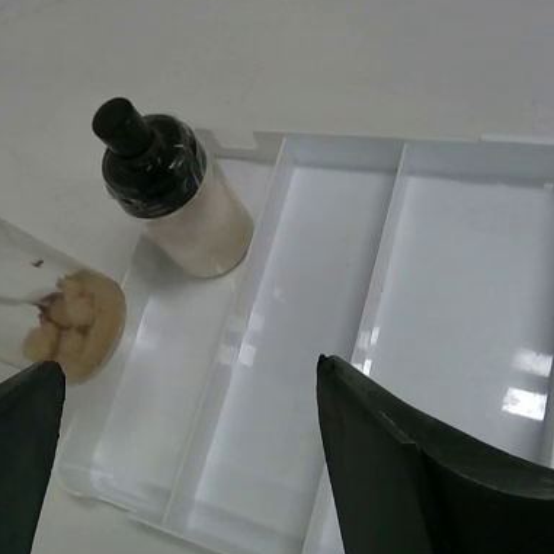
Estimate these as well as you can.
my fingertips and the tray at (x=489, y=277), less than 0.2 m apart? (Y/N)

N

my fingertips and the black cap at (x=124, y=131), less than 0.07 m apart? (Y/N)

N

